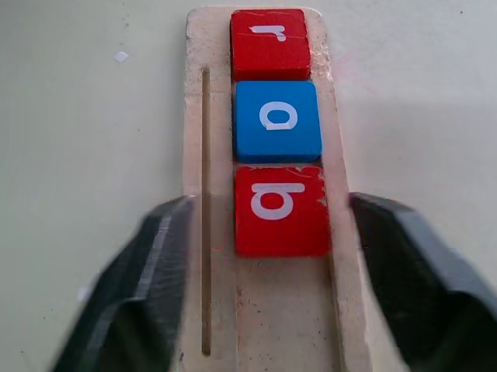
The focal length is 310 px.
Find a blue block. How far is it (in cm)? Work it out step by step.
Position in the image: (276, 116)
Edges: (235, 122), (318, 122)
Apparent span = 318 - 235 = 83 px
Actual span ≈ 3.0 cm
Distance from the camera = focal length * actual span / apparent span = 310 * 3.0 / 83 = 11.2 cm
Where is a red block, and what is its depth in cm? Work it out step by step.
Position in the image: (269, 44)
Edges: (231, 45), (307, 44)
Apparent span = sqrt((307 - 231)^2 + (45 - 44)^2) = 76 px
Actual span ≈ 3.1 cm
Distance from the camera = focal length * actual span / apparent span = 310 * 3.1 / 76 = 12.6 cm
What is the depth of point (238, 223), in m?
0.099
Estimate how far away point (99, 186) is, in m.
0.114
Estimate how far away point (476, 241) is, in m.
0.107
